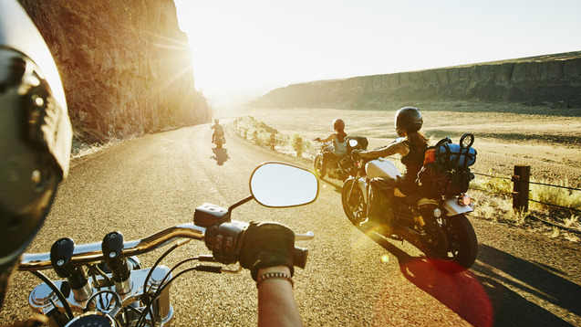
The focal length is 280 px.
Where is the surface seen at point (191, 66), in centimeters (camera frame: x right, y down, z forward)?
(-1793, -1735, 5017)

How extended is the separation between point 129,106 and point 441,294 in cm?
2709

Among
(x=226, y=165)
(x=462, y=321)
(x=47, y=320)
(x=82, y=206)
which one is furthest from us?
(x=226, y=165)

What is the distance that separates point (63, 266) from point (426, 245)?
12.7ft

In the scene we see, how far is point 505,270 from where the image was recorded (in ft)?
11.7

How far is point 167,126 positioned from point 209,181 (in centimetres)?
3240

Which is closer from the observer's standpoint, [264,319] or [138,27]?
[264,319]

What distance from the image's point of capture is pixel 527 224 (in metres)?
5.17

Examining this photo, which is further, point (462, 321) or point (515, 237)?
point (515, 237)

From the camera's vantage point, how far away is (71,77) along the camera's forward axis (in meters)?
16.7

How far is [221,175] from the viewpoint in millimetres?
8906

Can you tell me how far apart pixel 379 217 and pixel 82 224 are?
16.6 feet

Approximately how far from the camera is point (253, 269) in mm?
1042

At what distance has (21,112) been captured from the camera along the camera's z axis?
2.29 feet

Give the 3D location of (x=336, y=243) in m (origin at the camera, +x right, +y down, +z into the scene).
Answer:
(0.70, 1.25, 4.35)

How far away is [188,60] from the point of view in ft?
156

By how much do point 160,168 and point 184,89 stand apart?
131 feet

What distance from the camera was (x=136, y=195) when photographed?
6.49 meters

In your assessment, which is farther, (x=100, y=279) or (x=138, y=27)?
(x=138, y=27)

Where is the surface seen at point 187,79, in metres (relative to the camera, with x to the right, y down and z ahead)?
(-17.57, -14.09, 47.37)

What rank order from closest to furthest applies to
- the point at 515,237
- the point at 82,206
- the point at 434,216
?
the point at 434,216 < the point at 515,237 < the point at 82,206

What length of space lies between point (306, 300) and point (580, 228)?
5.05m

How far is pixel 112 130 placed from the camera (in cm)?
1964
